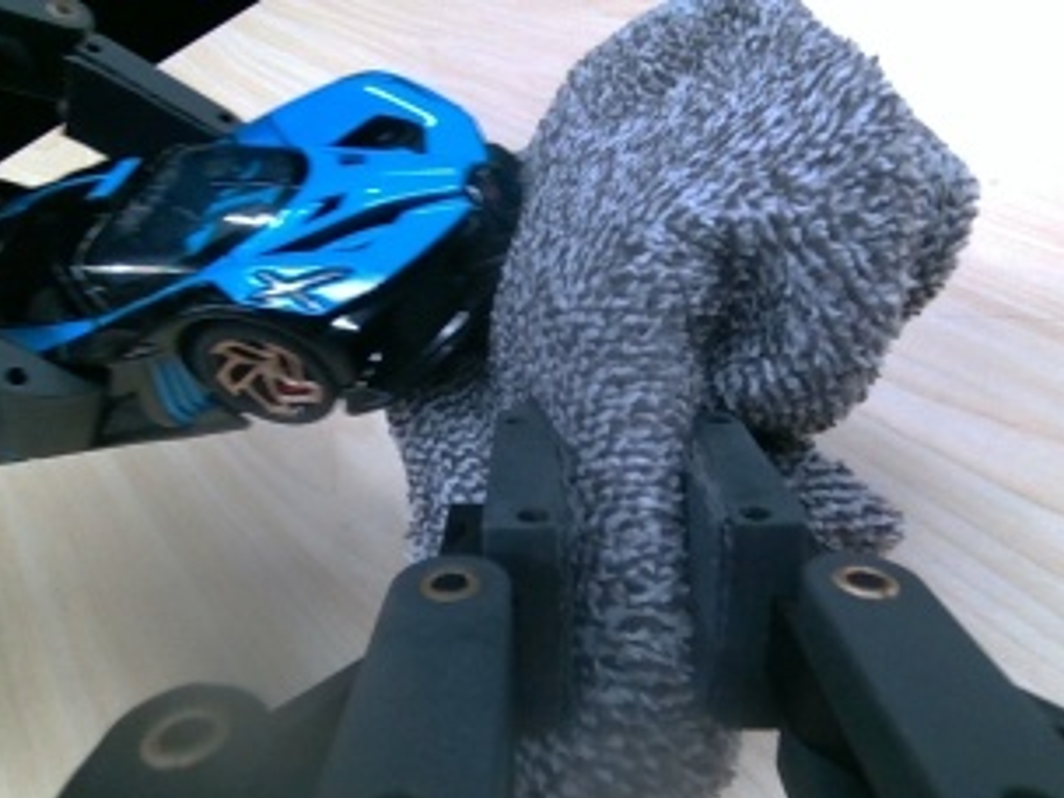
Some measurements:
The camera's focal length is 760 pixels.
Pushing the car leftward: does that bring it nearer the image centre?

no

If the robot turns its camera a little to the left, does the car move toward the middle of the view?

yes

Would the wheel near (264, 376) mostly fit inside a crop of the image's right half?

no

